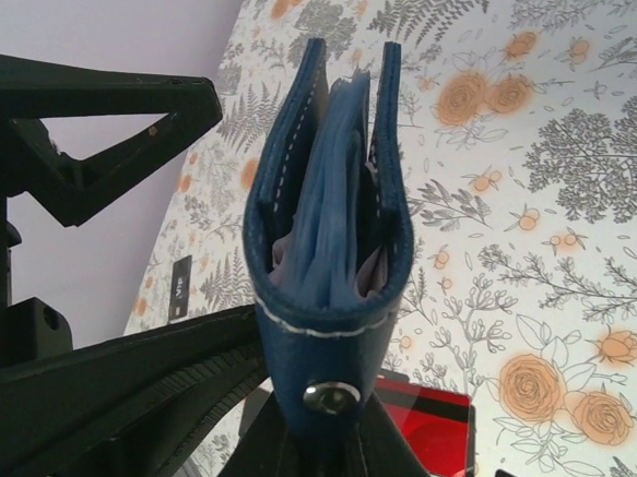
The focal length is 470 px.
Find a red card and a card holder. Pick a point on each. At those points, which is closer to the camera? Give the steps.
Red card: at (429, 413), depth ≈ 32.6 cm
Card holder: at (327, 230), depth ≈ 6.2 cm
Compare the depths: 6.2 < 32.6
Closer: card holder
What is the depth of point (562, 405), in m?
0.267
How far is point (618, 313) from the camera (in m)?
0.257
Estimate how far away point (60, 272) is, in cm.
70.2
